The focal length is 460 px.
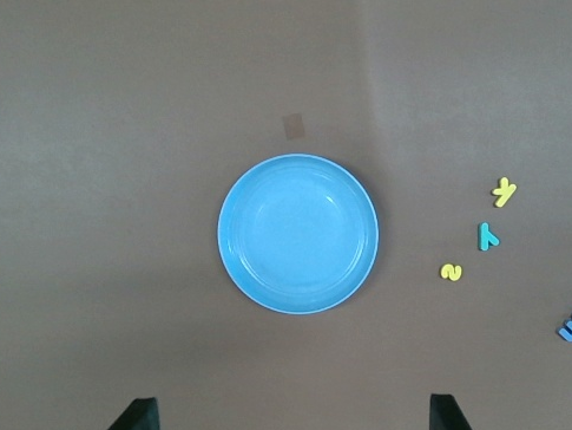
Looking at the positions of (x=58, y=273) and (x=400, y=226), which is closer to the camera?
(x=400, y=226)

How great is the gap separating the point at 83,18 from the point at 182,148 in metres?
0.201

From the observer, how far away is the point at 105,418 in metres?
0.629

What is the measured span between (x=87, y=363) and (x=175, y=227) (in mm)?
221

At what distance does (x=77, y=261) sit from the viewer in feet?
2.032

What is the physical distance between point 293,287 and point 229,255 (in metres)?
0.090

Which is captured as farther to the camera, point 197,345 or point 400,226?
point 197,345

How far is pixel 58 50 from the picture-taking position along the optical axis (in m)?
0.604

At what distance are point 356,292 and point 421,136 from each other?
21.3 cm

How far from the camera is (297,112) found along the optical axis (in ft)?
1.888

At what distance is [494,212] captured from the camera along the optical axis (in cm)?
55.6

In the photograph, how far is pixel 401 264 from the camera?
1.881 ft

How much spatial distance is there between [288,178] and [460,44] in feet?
0.878

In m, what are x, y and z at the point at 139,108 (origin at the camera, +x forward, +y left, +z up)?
(0.597, 0.183, 0.134)

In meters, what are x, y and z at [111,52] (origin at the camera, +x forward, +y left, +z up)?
(0.597, 0.217, 0.202)

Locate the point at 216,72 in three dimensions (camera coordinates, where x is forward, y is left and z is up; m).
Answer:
(0.583, 0.085, 0.176)

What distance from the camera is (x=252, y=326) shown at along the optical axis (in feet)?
1.964

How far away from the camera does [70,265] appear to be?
62.1 centimetres

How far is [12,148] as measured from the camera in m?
0.619

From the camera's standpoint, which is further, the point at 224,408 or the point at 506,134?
the point at 224,408

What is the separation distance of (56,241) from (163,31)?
0.303 meters
